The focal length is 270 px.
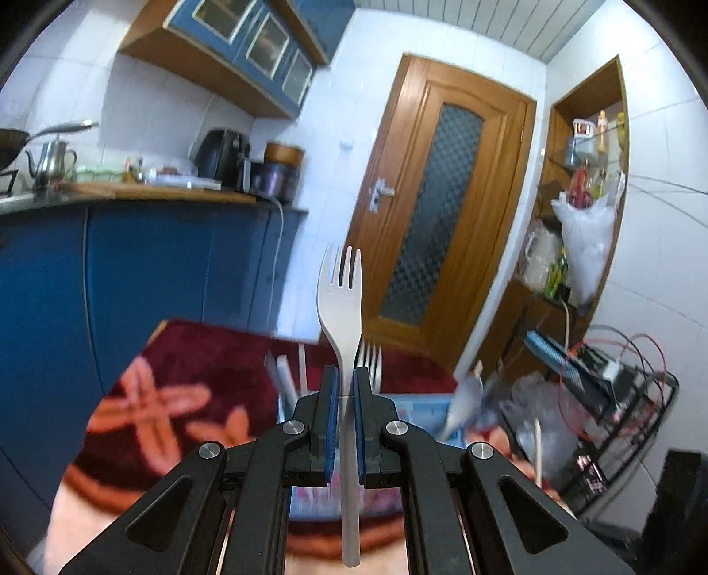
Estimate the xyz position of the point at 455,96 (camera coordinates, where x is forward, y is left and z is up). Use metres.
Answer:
(1.104, -0.594, 1.142)

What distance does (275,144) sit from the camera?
1204 mm

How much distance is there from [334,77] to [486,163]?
1022mm

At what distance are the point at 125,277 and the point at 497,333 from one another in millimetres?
1501

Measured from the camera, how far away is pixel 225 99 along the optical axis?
3.380 feet

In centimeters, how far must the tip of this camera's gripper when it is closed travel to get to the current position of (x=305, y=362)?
31.6

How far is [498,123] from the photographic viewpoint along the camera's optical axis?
1.117m

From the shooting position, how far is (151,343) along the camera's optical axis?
32.6 cm

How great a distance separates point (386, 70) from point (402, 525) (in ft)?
6.098

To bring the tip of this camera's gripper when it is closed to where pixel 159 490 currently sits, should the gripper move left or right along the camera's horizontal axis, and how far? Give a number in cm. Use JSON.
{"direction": "left", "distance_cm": 4.8}

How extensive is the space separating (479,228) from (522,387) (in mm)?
978

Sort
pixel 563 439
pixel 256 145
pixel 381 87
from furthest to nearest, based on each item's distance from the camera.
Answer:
pixel 256 145
pixel 381 87
pixel 563 439

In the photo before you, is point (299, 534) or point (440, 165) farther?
point (440, 165)

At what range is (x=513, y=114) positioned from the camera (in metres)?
1.079

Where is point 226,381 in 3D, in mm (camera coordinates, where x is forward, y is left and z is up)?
(327, 160, -104)

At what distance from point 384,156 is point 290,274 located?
86.9 centimetres

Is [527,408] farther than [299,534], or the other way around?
[527,408]

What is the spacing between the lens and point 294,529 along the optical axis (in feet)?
0.566

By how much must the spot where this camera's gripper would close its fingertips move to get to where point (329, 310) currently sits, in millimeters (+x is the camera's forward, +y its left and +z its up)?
(3, 9, 31)

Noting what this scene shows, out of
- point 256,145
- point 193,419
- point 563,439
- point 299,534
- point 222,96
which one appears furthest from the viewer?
point 256,145

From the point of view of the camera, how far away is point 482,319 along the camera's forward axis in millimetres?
1437

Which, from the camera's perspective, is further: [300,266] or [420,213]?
[300,266]

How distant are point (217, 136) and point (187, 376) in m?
1.037

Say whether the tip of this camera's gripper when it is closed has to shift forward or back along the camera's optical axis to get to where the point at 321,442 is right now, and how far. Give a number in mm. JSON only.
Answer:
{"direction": "back", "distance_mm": 56}

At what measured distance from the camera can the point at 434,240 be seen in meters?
1.368

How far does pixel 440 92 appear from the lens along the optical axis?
3.628ft

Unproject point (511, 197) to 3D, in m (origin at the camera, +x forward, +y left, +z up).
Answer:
(1.236, -0.904, 0.588)
